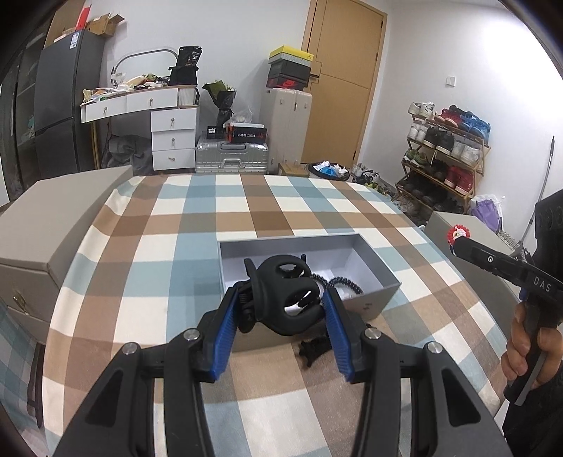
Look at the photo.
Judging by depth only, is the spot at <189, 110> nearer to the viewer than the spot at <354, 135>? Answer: yes
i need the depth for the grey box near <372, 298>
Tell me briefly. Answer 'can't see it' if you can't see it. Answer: Maybe 0.7 ft.
